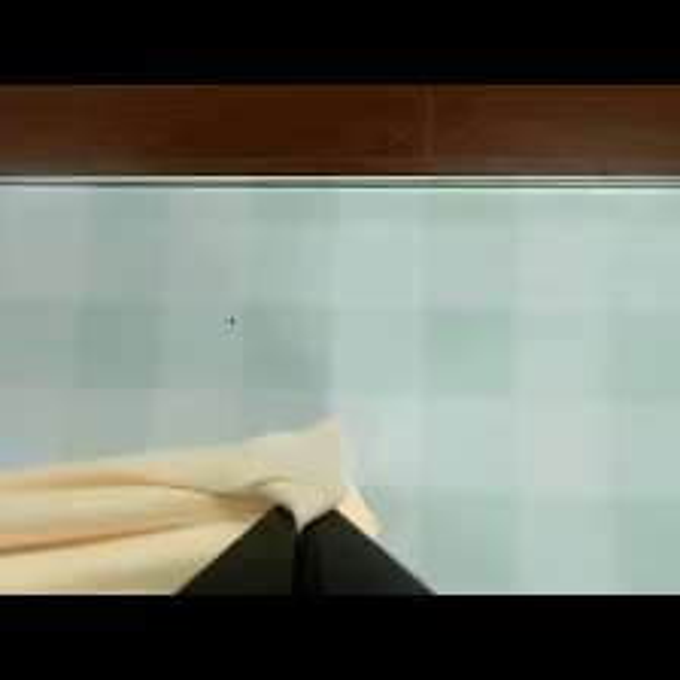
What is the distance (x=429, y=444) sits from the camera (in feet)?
1.050

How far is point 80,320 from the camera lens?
34.9 centimetres

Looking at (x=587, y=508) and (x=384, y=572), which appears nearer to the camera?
(x=384, y=572)

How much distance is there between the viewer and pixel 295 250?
347 millimetres

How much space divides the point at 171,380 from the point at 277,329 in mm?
58

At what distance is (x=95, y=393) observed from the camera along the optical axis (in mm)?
340

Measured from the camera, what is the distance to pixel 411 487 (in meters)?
0.317

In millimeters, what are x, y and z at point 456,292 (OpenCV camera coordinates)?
(78, -41, 337)

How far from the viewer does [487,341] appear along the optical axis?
1.090ft

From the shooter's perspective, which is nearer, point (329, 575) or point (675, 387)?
point (329, 575)

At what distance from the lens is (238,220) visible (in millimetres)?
352

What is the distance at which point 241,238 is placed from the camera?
0.350 metres

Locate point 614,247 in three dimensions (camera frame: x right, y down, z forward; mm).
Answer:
(154, -63, 336)

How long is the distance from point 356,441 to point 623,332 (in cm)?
13.7

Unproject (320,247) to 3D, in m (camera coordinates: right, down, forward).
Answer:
(0.012, -0.065, 0.346)

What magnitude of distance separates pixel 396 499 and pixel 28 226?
0.758 ft

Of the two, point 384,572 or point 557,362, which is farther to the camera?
point 557,362

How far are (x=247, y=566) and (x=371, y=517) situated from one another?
0.182 m

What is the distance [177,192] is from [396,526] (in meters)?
0.198

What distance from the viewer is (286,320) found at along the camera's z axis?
33.5 centimetres

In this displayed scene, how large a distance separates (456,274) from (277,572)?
231 millimetres
